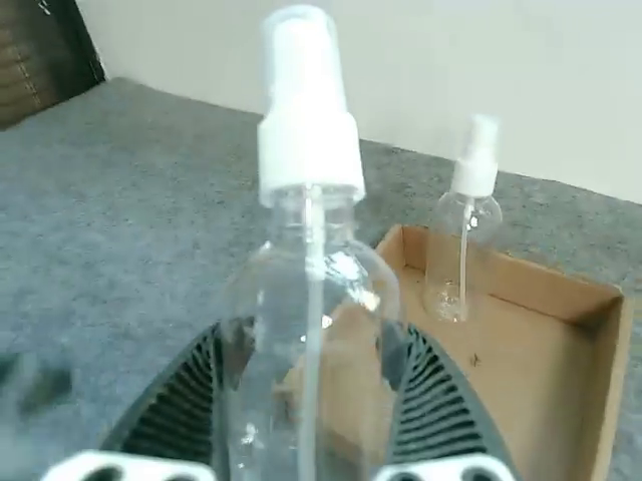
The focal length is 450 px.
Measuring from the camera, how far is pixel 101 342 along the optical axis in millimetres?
324

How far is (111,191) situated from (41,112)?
0.822 ft

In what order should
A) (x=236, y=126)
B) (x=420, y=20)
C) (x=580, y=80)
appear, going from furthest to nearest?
(x=236, y=126) → (x=420, y=20) → (x=580, y=80)

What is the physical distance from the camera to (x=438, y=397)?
95mm

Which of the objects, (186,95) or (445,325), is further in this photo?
(186,95)

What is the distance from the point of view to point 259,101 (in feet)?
1.799

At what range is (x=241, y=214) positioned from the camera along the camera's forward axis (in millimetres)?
415

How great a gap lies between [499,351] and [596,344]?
0.060 m

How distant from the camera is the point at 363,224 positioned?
0.392 metres

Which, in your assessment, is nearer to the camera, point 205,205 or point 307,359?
point 307,359

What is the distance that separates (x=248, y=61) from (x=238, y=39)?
0.025 meters

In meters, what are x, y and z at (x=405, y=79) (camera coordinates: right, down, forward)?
(0.070, -0.154, 0.433)

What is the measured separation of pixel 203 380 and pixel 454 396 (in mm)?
53

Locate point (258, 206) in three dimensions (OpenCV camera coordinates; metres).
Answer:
(-0.069, -0.032, 0.420)

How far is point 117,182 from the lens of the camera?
46.7 centimetres

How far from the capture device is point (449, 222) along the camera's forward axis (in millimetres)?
267

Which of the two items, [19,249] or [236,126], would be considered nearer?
[19,249]

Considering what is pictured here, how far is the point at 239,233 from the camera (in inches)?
15.60

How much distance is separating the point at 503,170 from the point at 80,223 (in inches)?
15.79

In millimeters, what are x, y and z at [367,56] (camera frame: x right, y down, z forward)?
(34, -179, 440)

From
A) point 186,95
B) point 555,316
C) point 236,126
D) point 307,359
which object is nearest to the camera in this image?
point 307,359

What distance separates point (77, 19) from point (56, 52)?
5.5 centimetres

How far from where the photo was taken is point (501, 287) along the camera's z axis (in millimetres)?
312
